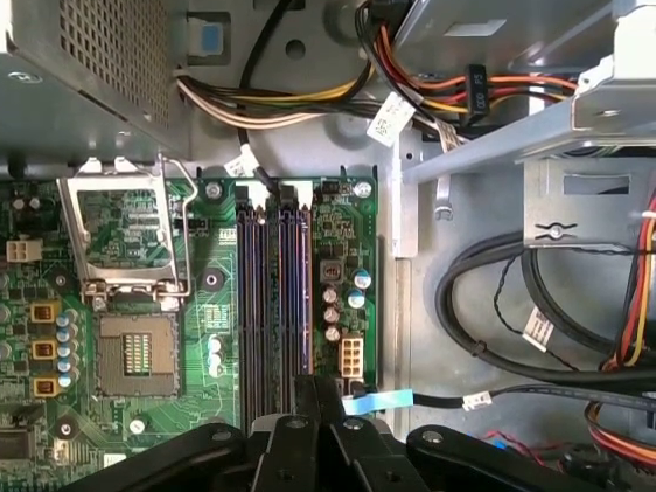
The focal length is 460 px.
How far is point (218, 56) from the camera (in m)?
0.230
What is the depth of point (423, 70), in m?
0.204
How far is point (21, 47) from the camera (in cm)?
8.4
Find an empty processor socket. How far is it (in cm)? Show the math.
Pixel: (137, 353)
Endpoints: (99, 355), (178, 355)
Apparent size = 178 - 99 = 79 px
Physical size ≈ 3.9 cm
Distance = focal length · physical size / apparent size = 460 · 3.9 / 79 = 22.7 cm
